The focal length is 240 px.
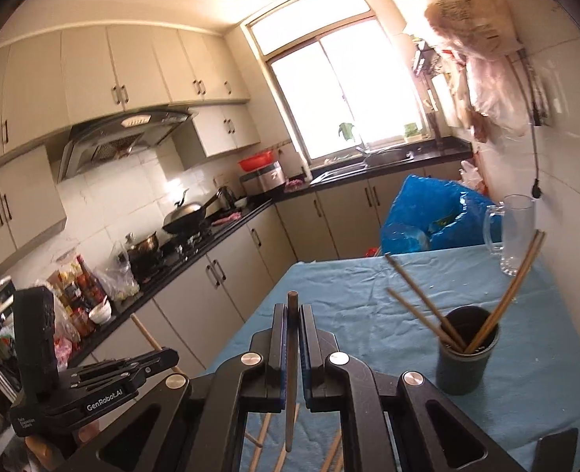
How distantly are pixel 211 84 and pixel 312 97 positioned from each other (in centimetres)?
89.3

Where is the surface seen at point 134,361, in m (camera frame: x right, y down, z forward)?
(-0.139, 0.110, 0.161)

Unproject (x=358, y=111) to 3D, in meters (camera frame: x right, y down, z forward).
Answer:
(0.585, -1.070, 1.808)

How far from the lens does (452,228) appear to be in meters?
0.542

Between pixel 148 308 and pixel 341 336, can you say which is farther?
pixel 148 308

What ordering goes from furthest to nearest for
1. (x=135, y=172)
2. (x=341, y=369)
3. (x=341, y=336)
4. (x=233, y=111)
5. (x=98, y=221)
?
(x=233, y=111) → (x=135, y=172) → (x=98, y=221) → (x=341, y=336) → (x=341, y=369)

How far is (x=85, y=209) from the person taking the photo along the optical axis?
1.063 m

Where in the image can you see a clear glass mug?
(515, 236)

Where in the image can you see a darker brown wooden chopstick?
(292,369)

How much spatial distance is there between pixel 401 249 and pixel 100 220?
1599mm

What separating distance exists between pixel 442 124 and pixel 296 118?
130.3 centimetres

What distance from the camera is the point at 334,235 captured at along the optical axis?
172.0 centimetres

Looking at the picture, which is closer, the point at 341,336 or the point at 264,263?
the point at 341,336

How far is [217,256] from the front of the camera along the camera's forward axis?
1.284m

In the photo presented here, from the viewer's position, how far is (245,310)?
1403 mm

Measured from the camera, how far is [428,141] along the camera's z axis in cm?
156.1

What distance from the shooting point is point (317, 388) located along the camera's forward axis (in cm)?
6.4

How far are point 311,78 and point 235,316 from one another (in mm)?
2018

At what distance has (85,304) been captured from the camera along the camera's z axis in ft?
2.498
